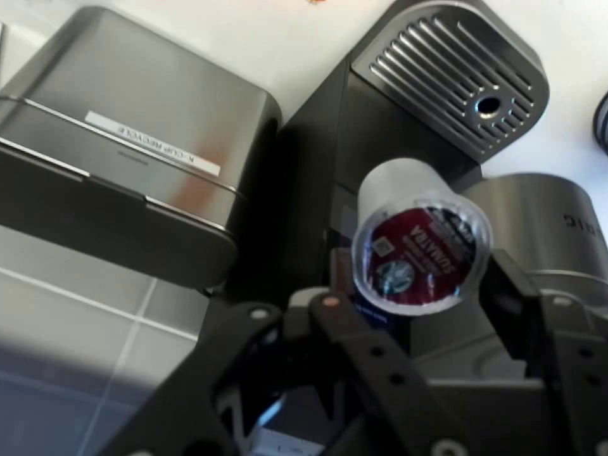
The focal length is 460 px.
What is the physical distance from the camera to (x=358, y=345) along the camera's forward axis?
0.097 meters

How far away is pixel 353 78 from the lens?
477 mm

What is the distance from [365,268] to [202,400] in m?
0.084

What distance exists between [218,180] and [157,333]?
254 mm

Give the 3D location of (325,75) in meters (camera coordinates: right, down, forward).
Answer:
(0.024, -0.173, 0.526)

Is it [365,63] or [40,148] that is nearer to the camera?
[40,148]

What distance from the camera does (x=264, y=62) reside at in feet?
1.722

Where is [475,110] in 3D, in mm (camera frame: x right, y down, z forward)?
(184, -126, 488)

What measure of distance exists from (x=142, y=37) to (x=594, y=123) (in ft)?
1.677

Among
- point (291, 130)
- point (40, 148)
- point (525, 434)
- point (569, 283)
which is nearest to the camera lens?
point (525, 434)

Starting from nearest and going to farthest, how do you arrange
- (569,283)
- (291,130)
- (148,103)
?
(569,283), (148,103), (291,130)

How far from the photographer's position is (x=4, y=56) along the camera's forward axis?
56.0cm

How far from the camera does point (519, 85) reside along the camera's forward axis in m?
0.458

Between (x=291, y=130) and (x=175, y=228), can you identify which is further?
(x=291, y=130)

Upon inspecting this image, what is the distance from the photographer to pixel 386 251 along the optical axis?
6.22 inches

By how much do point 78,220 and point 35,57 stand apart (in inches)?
6.17

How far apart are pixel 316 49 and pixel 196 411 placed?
47.5cm

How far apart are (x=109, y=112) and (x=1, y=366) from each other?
28.6 centimetres

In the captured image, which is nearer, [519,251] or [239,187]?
[519,251]

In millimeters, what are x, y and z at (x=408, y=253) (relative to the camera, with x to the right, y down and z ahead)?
(36, 9, 158)

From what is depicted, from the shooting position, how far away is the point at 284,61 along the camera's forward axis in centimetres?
52.1

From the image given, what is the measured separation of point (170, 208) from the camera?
0.400 m

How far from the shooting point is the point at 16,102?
39.0 centimetres
